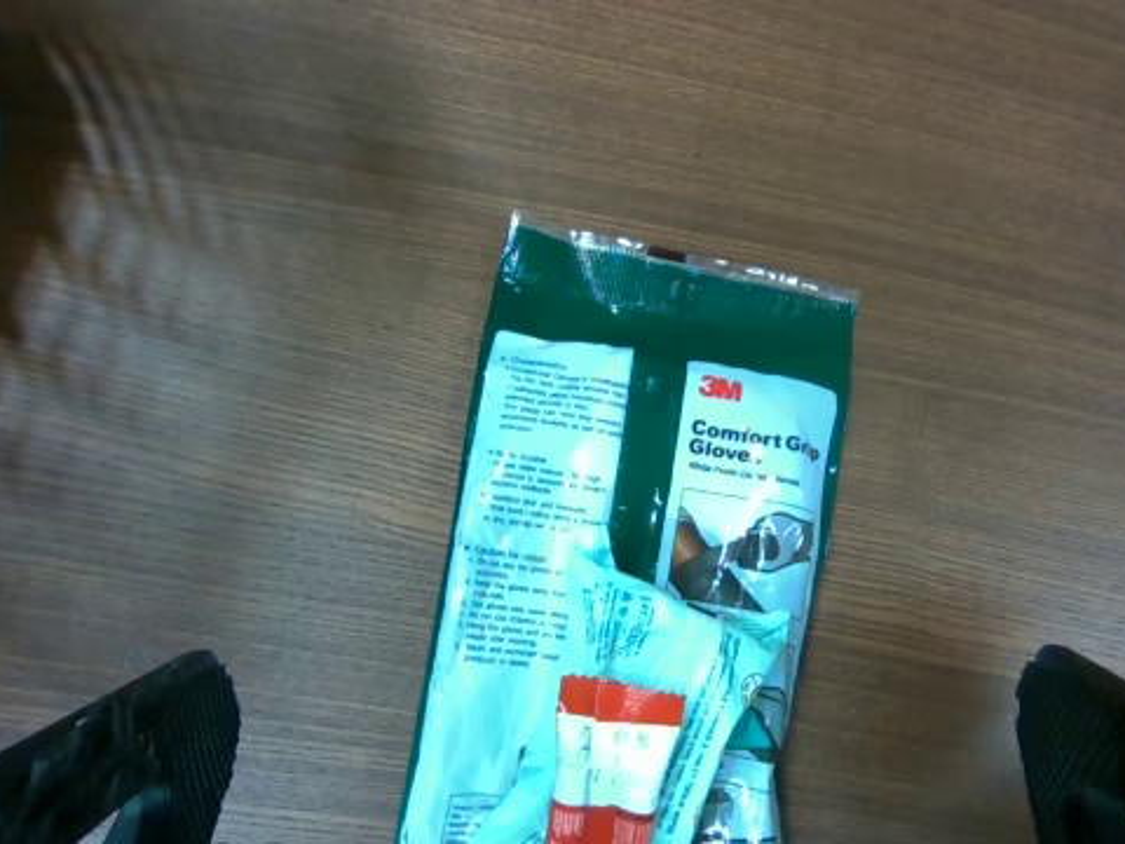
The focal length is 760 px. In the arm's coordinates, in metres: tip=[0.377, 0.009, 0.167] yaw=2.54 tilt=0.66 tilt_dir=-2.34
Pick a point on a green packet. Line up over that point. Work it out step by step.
Green packet: pixel (655, 441)
Spot straight below the gripper: (574, 618)
Offset right in the picture ≈ 0.027 m
Offset up in the picture ≈ 0.061 m
Picture right, in the arm's axes = (cos(yaw), sin(yaw)) = (cos(2.54), sin(2.54)) = (-0.824, 0.566)
Picture up, in the arm's axes = (-sin(yaw), cos(yaw)) = (-0.566, -0.824)
Move = offset right · picture right + offset up · picture up = 0.027 · (-0.824, 0.566) + 0.061 · (-0.566, -0.824) = (-0.057, -0.035) m
Goal = tip + move = (0.377, 0.009) + (-0.057, -0.035) = (0.320, -0.026) m
Distance to move = √((-0.057)² + (-0.035)²) = 0.067 m
Lined up before moving (within 0.02 m)? 0.067 ≥ 0.02, so no
